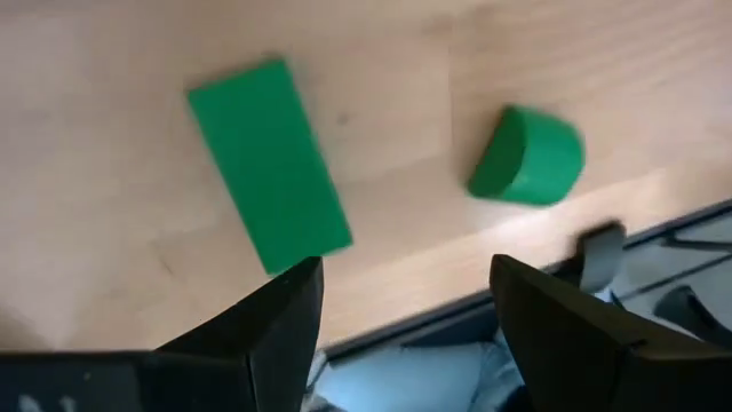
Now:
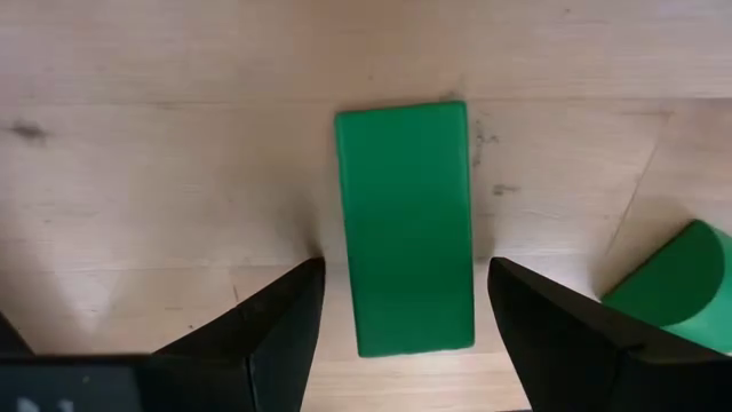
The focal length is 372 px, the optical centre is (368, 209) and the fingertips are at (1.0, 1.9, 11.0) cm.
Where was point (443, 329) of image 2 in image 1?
[325, 235]
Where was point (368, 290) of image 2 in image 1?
[256, 221]
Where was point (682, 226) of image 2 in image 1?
[500, 111]
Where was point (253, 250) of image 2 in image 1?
[161, 224]
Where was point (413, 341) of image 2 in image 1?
[304, 249]
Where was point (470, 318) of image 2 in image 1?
[343, 222]
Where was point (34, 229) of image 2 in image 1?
out of view
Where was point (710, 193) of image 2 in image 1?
[511, 83]
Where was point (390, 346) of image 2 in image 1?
[288, 256]
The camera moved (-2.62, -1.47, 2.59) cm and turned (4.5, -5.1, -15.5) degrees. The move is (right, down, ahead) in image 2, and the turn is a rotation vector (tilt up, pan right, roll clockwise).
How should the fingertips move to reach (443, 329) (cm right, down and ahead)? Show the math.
Same point in image 1: (325, 235)
Lens distortion: small
Corrected for the turn = (325, 235) rotated by (-4.5, 5.1, 15.5) degrees = (348, 256)
Shift in x = 348 - 443 = -95 px
Pixels from centre = 348 - 368 = -20 px
Depth = (focal length * move right - pixels from centre * move ahead) / shift = (372 * (-2.62) - (-20) * 2.59) / (-95) = (-974.64 - (-51.8)) / (-95) = -922.84 / (-95) = 9.7 cm
Right of the camera = (x - centre x) * depth / focal length = (443 - 368) * 9.7 / 372 = 2.0 cm
Down from the camera = (y - centre y) * depth / focal length = (329 - 209) * 9.7 / 372 = 3.1 cm
Offset = (right, down, depth) - fingertips = (2.0, 3.1, 9.7) - (1.0, 1.9, 11.0) = (1.0, 1.2, -1.3) cm
Between the fingers? yes
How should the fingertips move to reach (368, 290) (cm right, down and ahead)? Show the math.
Same point in image 1: (256, 221)
Lens distortion: small
Corrected for the turn = (256, 221) rotated by (-4.5, 5.1, 15.5) degrees = (288, 224)
Shift in x = 288 - 368 = -80 px
Pixels from centre = 288 - 368 = -80 px
Depth = (focal length * move right - pixels from centre * move ahead) / shift = (372 * (-2.62) - (-80) * 2.59) / (-80) = (-974.64 - (-207.2)) / (-80) = -767.44 / (-80) = 9.6 cm
Right of the camera = (x - centre x) * depth / focal length = (368 - 368) * 9.6 / 372 = 0.0 cm
Down from the camera = (y - centre y) * depth / focal length = (290 - 209) * 9.6 / 372 = 2.1 cm
Offset = (right, down, depth) - fingertips = (0.0, 2.1, 9.6) - (1.0, 1.9, 11.0) = (-1.0, 0.2, -1.4) cm
Between the fingers? yes
